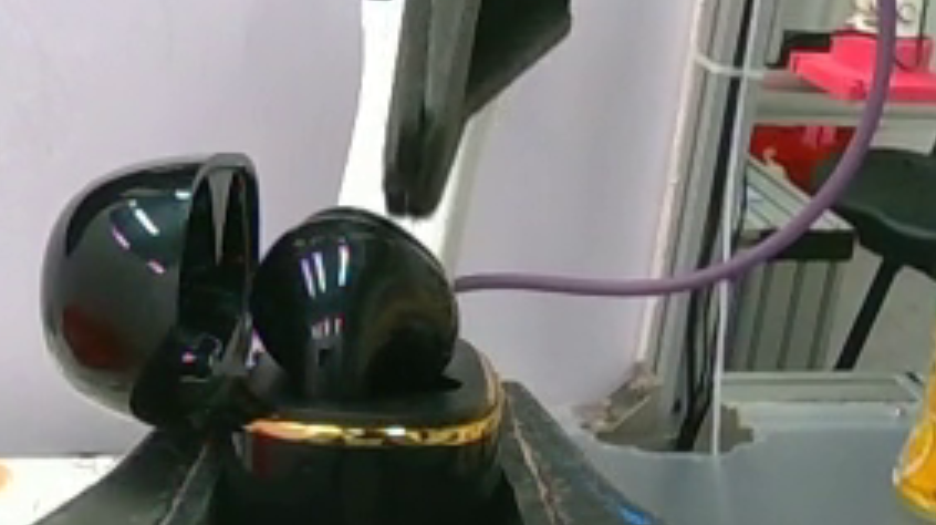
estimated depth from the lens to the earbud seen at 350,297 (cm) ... 11.1
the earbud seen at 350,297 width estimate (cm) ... 1.9
